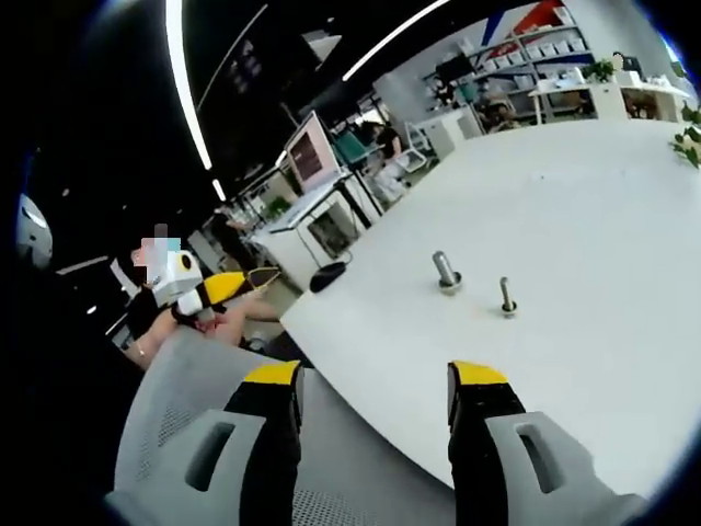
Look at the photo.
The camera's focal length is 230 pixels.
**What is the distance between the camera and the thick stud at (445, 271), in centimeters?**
about 30.6 centimeters

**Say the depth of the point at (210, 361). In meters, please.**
about 0.230 meters

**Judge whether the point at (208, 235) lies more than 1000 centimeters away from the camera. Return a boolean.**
false

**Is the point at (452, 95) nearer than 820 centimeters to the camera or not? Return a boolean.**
true

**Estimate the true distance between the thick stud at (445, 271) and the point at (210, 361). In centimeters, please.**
about 34.0 centimeters

